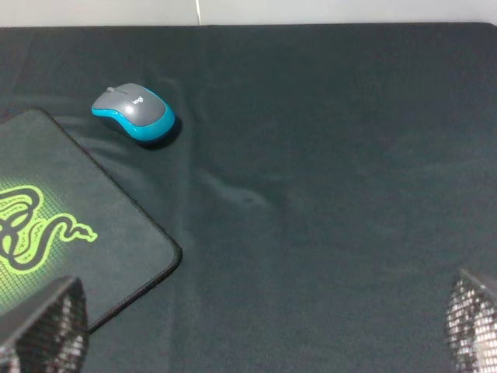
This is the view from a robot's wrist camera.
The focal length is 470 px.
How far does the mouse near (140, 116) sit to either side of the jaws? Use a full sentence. Centering the tool tip on the mouse near (140, 116) calls for a sideways translation of 10.8 cm left.
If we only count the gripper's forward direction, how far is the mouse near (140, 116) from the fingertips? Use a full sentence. To be level with the mouse near (140, 116), the gripper must still advance 35.8 cm.
